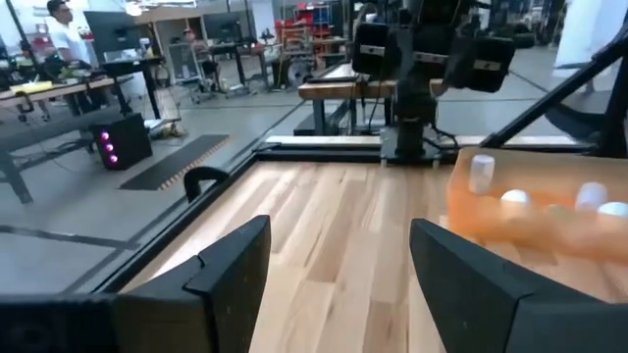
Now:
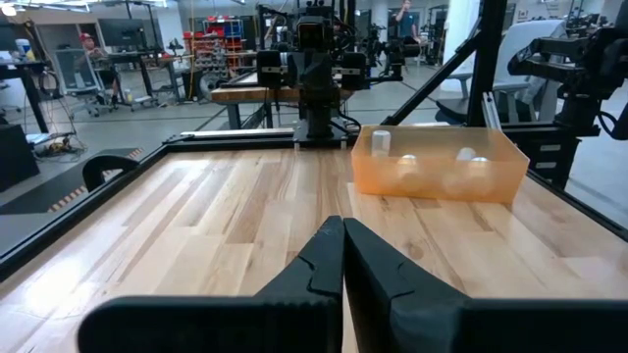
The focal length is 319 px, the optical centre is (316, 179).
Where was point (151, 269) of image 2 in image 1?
hidden
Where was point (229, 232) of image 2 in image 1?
[310, 266]
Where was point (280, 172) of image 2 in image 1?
[364, 193]
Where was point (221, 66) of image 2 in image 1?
[308, 53]
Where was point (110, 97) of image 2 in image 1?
[209, 86]
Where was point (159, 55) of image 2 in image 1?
[252, 45]
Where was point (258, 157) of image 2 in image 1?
[342, 172]
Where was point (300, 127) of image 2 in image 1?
[388, 140]
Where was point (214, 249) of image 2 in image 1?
[296, 285]
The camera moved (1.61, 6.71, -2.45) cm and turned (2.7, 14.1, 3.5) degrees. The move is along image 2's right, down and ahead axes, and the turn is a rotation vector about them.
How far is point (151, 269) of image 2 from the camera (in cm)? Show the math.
In image 1: hidden, so can't triangulate
Depth by eye ~ 36.7 cm
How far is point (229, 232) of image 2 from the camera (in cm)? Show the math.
In image 1: (310, 266)
Lens distortion: small
Corrected for the turn = (310, 266) rotated by (-2.7, -14.1, -3.5) degrees = (235, 288)
Disparity in y = 288 - 232 = 56 px
Pixels from centre = 288 - 179 = 109 px
Depth = (focal length * move down - pixels from centre * move ahead) / disparity = (319 * 6.71 - 109 * (-2.45)) / 56 = (2140.49 - (-267.05)) / 56 = 2407.54 / 56 = 43.0 cm
